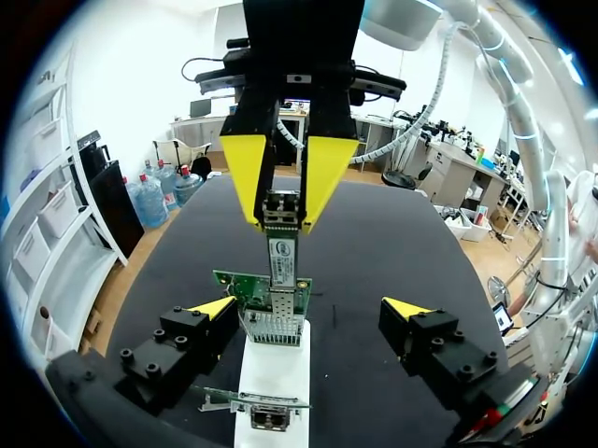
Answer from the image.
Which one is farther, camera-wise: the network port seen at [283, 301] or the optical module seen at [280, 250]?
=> the network port
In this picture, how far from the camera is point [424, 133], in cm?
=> ~165.2 cm
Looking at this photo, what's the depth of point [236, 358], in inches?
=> ~7.5 in
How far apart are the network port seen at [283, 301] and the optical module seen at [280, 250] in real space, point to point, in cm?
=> ~4.8 cm
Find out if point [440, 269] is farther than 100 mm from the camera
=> yes
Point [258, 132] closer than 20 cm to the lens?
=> yes
